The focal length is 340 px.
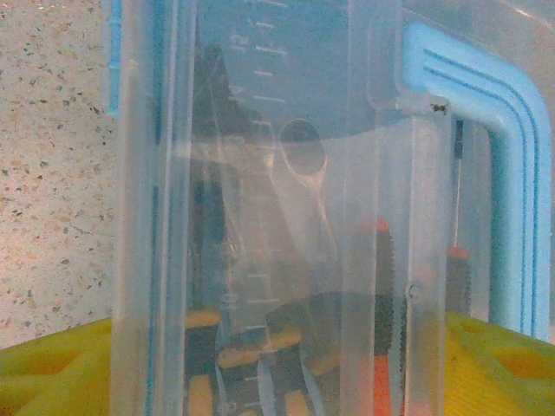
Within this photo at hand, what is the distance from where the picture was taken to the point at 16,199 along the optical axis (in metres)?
0.16

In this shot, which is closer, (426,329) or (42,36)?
(426,329)

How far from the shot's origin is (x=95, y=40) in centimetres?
16.6

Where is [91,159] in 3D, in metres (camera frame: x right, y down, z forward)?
(-0.092, -0.023, 0.165)

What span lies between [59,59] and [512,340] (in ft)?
0.68

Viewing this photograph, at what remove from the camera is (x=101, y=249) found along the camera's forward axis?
16.7 centimetres

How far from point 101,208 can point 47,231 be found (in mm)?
26

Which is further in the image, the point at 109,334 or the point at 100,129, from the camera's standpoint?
the point at 100,129

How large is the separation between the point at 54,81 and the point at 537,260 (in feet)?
0.68

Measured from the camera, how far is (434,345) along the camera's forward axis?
0.08 meters

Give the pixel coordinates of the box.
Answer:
(260, 130)

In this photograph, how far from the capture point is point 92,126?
0.543 ft

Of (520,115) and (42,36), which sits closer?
(520,115)

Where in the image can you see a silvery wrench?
(303, 165)

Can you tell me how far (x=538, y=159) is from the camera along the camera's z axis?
0.10m

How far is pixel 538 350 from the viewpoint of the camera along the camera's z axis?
6.8cm

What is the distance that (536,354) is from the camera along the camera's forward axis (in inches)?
2.67

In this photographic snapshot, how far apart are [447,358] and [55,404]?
76 millimetres

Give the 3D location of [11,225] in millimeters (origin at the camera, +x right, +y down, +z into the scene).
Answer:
(-124, 9, 156)
